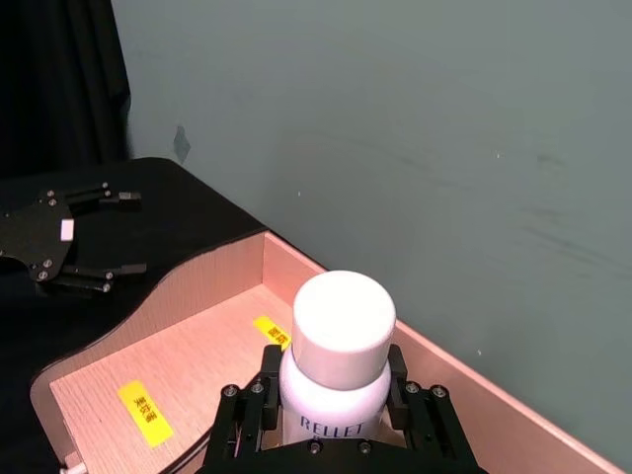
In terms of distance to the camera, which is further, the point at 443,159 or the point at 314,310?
the point at 443,159

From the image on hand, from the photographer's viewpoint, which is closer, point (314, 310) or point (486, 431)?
point (314, 310)

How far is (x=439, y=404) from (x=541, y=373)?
289mm

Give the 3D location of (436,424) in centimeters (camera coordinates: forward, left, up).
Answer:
(12.9, -4.1, -6.3)

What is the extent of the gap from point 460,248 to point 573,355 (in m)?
0.131

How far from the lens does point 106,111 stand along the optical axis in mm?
838

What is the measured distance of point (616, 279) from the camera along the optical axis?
29.3 cm

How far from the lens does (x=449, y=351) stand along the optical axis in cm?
42.7

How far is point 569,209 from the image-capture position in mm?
302

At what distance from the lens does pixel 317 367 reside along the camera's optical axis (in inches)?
4.94

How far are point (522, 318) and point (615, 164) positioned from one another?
0.152 metres

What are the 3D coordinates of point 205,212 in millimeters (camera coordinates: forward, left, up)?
(624, 173, 39)

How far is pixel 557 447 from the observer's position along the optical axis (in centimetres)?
19.1

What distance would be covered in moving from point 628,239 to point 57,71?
3.123 feet

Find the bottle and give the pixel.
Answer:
(344, 321)

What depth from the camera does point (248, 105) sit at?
56.3 centimetres

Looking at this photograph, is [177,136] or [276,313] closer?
[276,313]

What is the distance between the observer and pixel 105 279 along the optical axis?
0.290m
